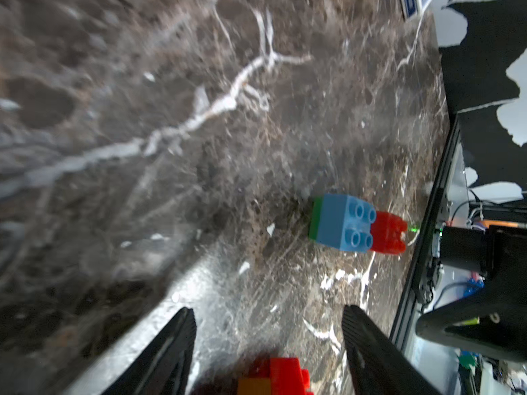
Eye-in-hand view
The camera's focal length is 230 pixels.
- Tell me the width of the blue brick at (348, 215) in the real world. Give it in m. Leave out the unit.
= 0.035
